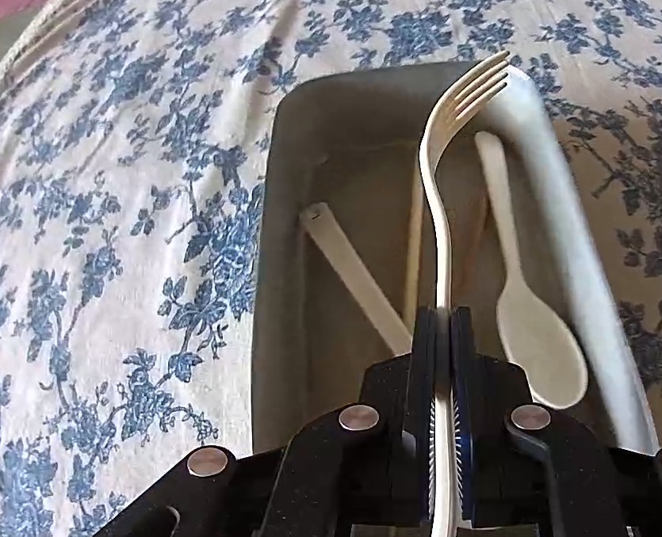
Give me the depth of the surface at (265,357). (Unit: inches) 6.6 in
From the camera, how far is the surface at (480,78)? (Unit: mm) 170 mm
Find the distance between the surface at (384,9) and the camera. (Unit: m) 0.343 m
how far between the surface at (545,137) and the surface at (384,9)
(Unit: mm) 223 mm
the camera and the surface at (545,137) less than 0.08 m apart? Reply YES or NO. NO
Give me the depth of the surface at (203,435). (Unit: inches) 8.0 in
